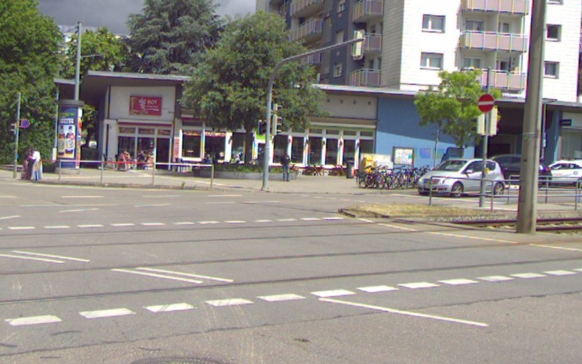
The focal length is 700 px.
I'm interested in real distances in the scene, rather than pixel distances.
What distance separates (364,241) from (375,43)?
48366 mm

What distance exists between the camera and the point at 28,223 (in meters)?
12.3

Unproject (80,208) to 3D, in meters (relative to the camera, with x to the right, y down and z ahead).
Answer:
(-4.80, 0.60, 15.60)

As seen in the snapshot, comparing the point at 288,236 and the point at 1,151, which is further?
the point at 1,151

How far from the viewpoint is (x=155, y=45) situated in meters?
66.0

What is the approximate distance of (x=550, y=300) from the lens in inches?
327

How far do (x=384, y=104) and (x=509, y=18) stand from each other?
14330 millimetres

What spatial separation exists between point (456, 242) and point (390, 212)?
5283 millimetres

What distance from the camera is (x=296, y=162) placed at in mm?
50595

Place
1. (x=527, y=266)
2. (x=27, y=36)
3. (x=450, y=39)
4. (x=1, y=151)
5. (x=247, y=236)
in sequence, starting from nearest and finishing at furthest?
1. (x=527, y=266)
2. (x=247, y=236)
3. (x=1, y=151)
4. (x=27, y=36)
5. (x=450, y=39)

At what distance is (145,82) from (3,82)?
414 inches

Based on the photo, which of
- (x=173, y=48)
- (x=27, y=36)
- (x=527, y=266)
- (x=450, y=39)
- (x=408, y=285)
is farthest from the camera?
(x=173, y=48)

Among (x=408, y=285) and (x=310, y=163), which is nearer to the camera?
(x=408, y=285)

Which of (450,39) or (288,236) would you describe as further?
(450,39)

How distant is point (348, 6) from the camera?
202 feet

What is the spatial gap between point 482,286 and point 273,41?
3318 cm

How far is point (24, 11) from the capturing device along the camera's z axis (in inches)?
2039

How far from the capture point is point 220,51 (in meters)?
38.8

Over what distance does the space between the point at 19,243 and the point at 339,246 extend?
503 cm

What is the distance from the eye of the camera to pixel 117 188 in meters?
24.6

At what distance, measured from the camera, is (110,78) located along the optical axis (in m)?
47.9

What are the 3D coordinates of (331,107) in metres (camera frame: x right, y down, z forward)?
(2.63, -5.03, 51.08)

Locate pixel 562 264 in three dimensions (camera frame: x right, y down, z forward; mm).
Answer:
(3733, 1109, 11024)
